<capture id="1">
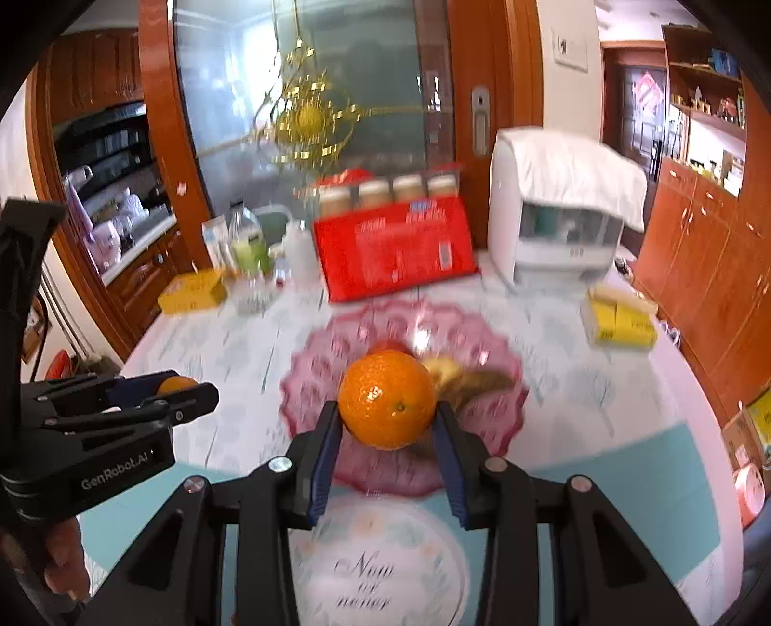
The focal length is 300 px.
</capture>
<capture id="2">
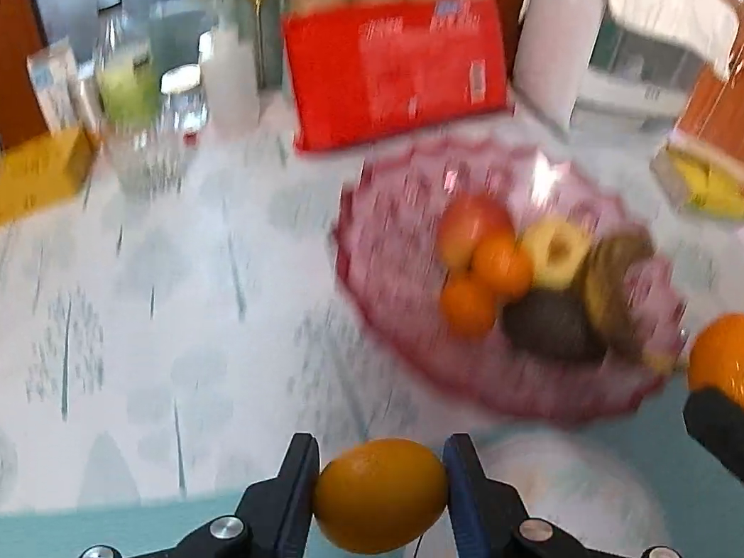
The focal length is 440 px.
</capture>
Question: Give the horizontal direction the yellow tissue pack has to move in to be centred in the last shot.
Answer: Right.

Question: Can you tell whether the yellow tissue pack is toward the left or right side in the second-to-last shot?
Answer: Right.

